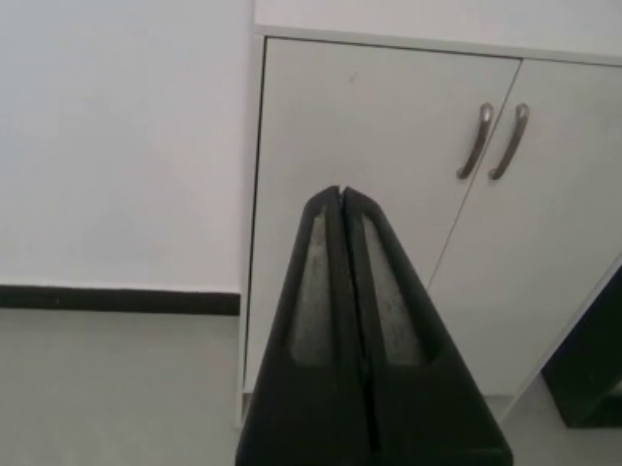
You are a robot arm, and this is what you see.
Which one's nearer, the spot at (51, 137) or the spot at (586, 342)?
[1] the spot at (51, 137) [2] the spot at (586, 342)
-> 1
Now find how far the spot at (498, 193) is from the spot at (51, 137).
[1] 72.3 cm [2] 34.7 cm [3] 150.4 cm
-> 1
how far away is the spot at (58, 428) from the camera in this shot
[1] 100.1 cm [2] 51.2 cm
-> 1
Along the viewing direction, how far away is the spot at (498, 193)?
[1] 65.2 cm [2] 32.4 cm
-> 1
